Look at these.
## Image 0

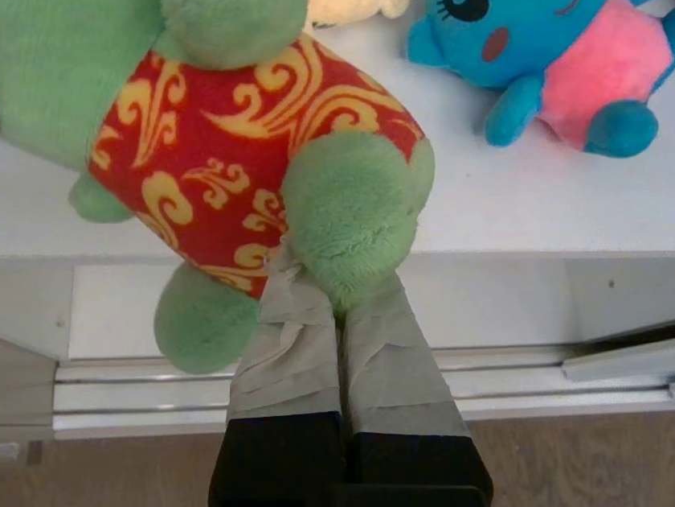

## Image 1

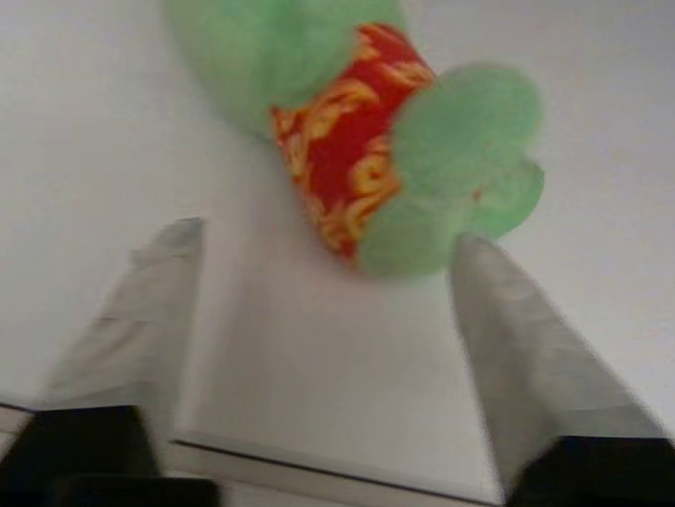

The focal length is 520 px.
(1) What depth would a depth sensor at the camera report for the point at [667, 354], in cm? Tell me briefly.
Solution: From the lens, the point at [667, 354] is about 26.3cm away.
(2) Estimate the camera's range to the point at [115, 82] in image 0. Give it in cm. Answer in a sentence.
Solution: Relative to the camera, the point at [115, 82] in image 0 sits at a depth of 11.5cm.
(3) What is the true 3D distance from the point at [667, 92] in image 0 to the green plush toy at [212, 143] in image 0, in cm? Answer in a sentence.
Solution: In the real scene, the point at [667, 92] in image 0 and the green plush toy at [212, 143] in image 0 are separated by 42.2cm, point to point.
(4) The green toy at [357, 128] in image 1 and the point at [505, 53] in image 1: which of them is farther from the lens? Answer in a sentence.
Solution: In terms of distance to the camera, between the green toy at [357, 128] in image 1 and the point at [505, 53] in image 1 the larger belongs to the point at [505, 53] in image 1.
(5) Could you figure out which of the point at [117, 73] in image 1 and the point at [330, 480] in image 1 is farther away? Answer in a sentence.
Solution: Of the point at [117, 73] in image 1 and the point at [330, 480] in image 1, the one sitting further away is the point at [117, 73] in image 1.
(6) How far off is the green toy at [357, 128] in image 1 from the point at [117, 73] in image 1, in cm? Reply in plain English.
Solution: Straight-line distance, the point at [117, 73] in image 1 to the green toy at [357, 128] in image 1: 18.3cm.
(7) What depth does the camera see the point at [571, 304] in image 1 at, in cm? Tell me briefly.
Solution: The point at [571, 304] in image 1 sits 26.7cm from the camera.
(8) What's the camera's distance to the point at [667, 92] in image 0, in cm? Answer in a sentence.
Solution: The distance between the lens and the point at [667, 92] in image 0 is 42.7cm.
